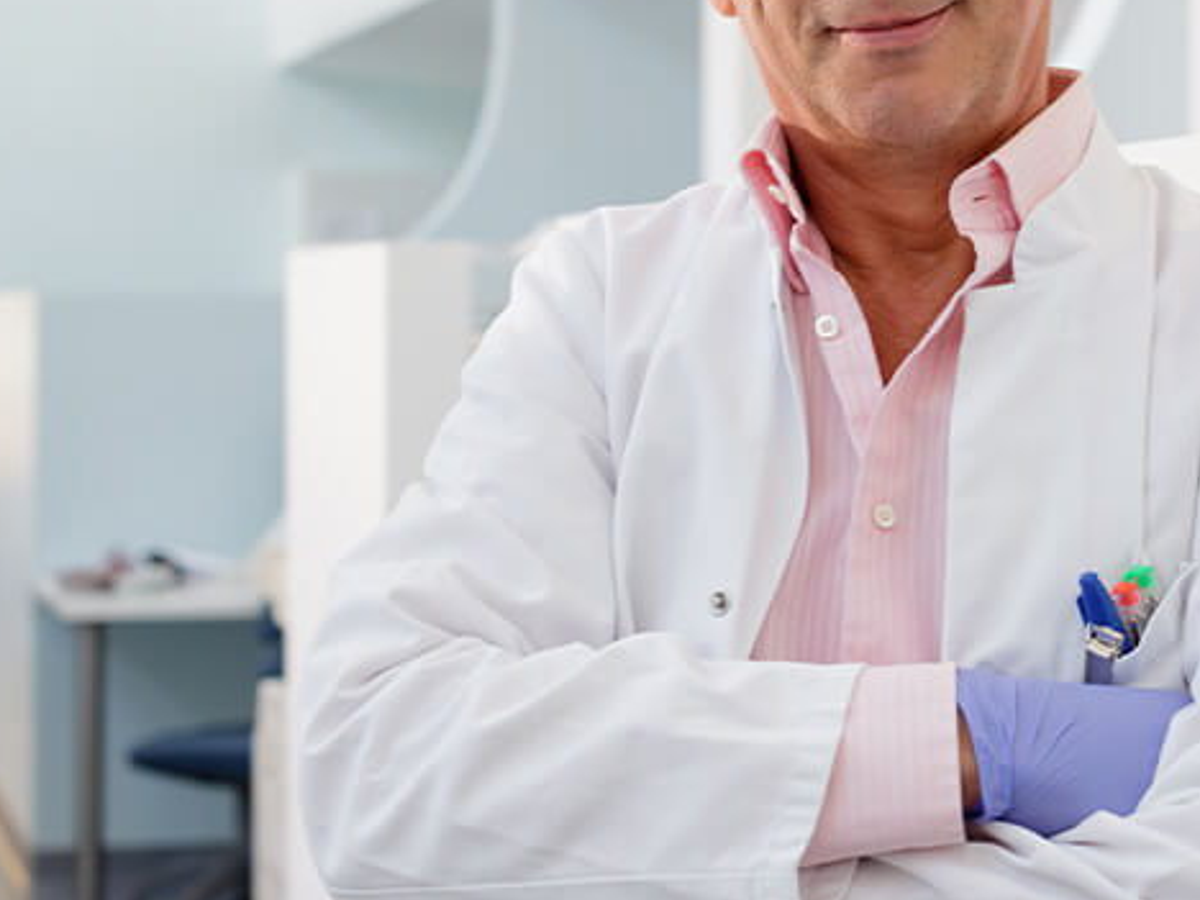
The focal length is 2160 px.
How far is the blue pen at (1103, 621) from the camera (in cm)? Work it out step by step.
Edge pixels: (1096, 573), (1106, 685)
Physical size across the view ~ 5.9 cm
Size in pixels = sqrt((1106 - 1096)**2 + (685 - 573)**2) = 112 px
Distance from the camera = focal length * physical size / size in pixels = 2160 * 5.9 / 112 = 113.8 cm
